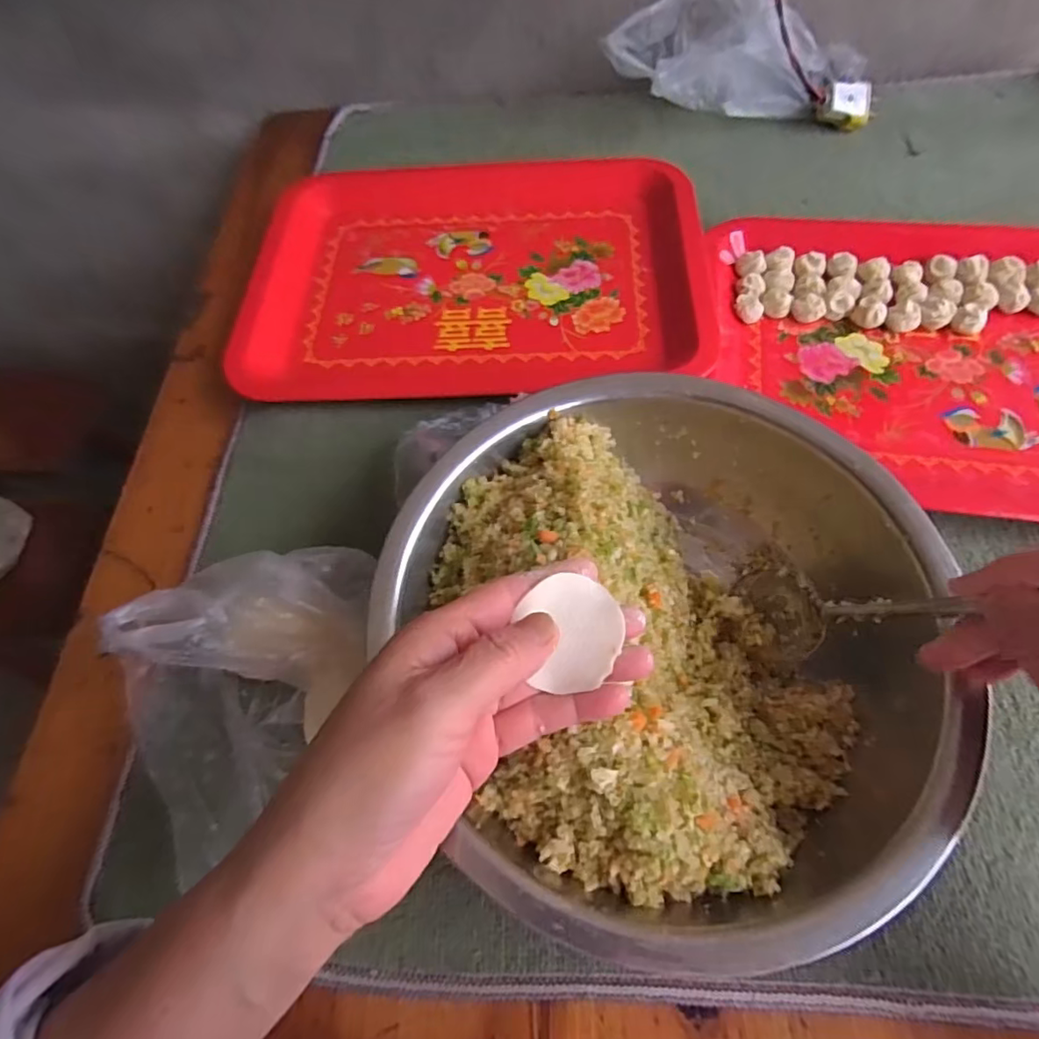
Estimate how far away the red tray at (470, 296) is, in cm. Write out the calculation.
Endpoints: (233, 324), (713, 293)
Physical size ≈ 41.5 cm
Size in the image = √((713 − 233)² + (324 − 293)²) = 481 px
Focal length ≈ 580 px
Depth = focal length × physical size ÷ size in the image = 580 × 41.5 ÷ 481 = 50.0 cm
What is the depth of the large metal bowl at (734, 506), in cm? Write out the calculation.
Endpoints: (368, 630), (941, 630)
Physical size ≈ 30.6 cm
Size in the image = 941 − 368 = 573 px
Depth = focal length × physical size ÷ size in the image = 580 × 30.6 ÷ 573 = 31.0 cm
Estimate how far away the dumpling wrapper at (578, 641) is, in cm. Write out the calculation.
Endpoints: (568, 572), (568, 695)
Physical size ≈ 5.0 cm
Size in the image = 695 − 572 = 123 px
Depth = focal length × physical size ÷ size in the image = 580 × 5.0 ÷ 123 = 23.6 cm
